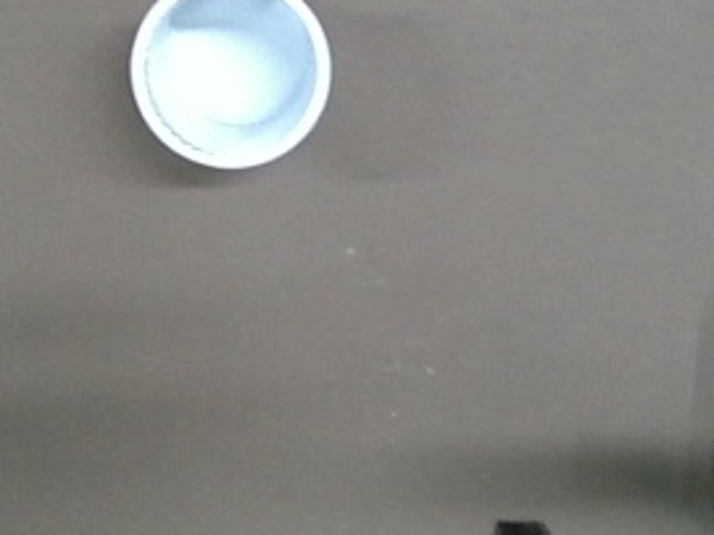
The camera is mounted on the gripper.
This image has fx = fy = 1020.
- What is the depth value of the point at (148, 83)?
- ~467mm
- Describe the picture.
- A blurry view from above shows a round, white-rimmed container with a pale blue inside on a plain grey-brown surface, with a small dark object at the bottom edge.
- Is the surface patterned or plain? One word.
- Plain
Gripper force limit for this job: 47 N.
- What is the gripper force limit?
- The gripper force limit is 47 N.
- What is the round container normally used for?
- It is normally used for holding drinks or other contents.
